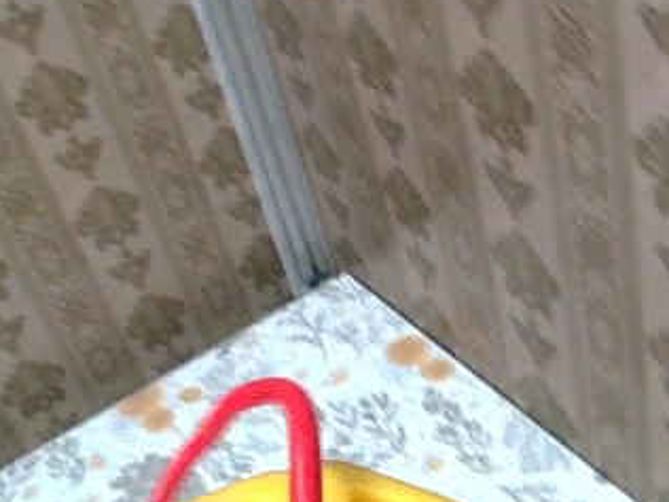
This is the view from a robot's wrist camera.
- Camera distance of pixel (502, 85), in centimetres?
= 49.5
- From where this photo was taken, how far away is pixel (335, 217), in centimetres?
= 85.8
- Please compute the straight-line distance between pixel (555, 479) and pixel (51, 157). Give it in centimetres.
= 51.8
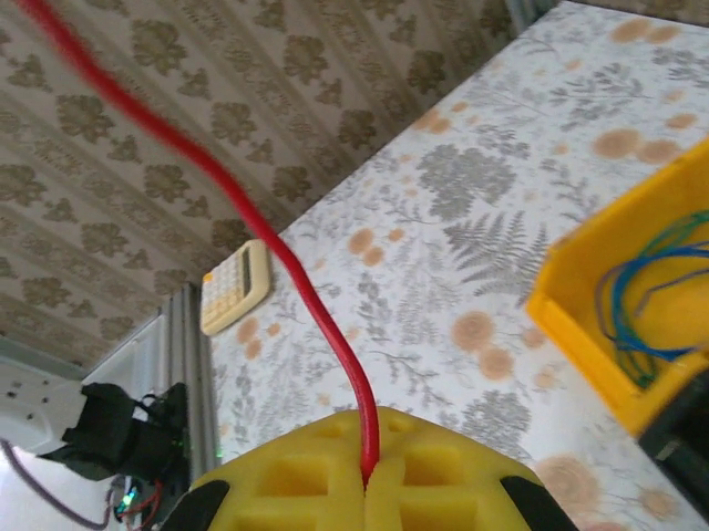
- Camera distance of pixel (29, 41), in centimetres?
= 51.5
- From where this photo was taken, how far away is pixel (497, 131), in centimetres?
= 54.0
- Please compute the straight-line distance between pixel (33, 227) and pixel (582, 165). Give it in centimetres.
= 74.7
